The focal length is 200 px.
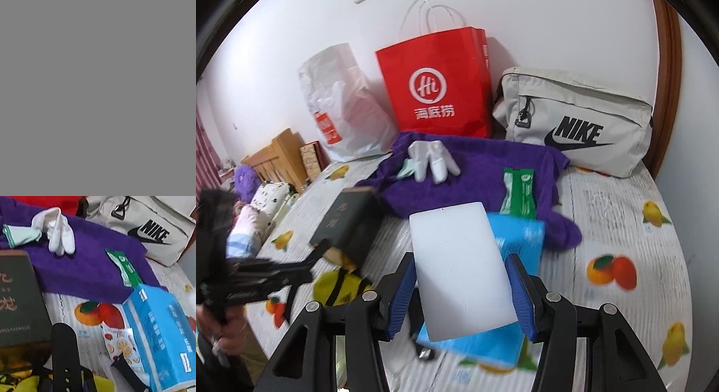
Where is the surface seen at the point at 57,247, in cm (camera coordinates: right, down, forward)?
(-6.1, -7.4, 29.8)

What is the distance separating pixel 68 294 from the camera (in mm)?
281

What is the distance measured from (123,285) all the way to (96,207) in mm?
259

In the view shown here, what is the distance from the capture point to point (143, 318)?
27.7cm

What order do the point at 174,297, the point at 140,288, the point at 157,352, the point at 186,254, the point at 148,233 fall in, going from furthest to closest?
the point at 186,254 → the point at 148,233 → the point at 174,297 → the point at 140,288 → the point at 157,352

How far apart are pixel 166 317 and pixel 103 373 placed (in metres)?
0.119

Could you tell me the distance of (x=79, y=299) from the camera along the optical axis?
290mm

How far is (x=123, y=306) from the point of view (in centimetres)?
32.5

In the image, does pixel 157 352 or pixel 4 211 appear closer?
pixel 157 352

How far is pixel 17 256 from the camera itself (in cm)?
20.0

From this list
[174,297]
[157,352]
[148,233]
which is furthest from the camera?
[148,233]

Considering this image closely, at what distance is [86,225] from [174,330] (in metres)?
0.296

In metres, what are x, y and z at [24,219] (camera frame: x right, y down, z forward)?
(-0.142, -0.159, 0.361)

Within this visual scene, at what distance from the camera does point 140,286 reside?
0.961ft

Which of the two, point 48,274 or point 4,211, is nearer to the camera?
point 48,274

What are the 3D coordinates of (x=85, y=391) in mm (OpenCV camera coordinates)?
(-6, 53, 98)

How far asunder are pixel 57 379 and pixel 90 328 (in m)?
0.163

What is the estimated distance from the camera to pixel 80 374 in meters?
0.107

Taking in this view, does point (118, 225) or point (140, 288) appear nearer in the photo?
point (140, 288)

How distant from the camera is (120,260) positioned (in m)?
0.430

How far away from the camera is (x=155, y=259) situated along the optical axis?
21.75 inches

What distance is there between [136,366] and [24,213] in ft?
1.147

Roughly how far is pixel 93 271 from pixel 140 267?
12.6 cm
